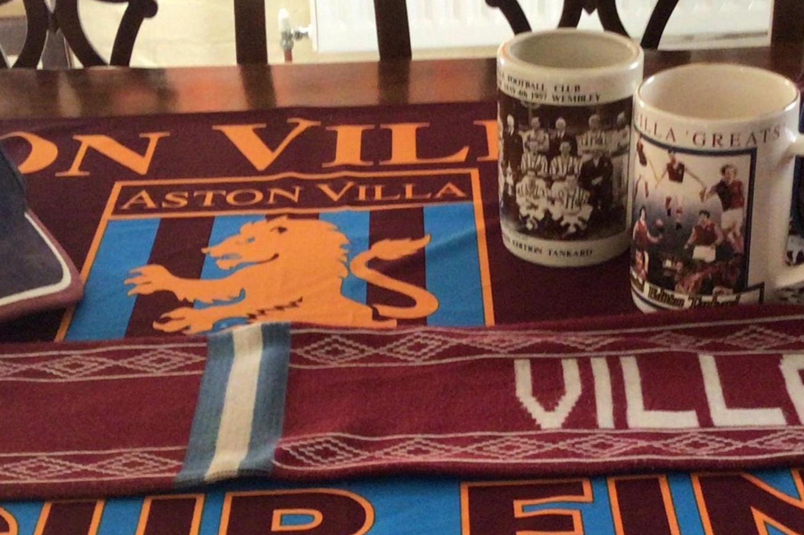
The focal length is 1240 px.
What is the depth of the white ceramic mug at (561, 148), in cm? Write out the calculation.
Edge pixels: (570, 29), (570, 268)
Real size ≈ 14.9 cm
Size in pixels = 268 − 29 = 239 px
Distance = focal length × real size / size in pixels = 1240 × 14.9 / 239 = 77.3 cm
